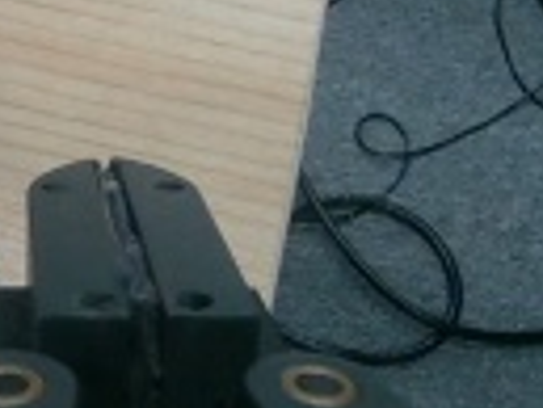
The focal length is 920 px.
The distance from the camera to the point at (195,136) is 178 mm.
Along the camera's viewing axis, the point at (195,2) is 197 mm out.
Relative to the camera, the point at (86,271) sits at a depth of 83 mm.
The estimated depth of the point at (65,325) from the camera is 76 mm.
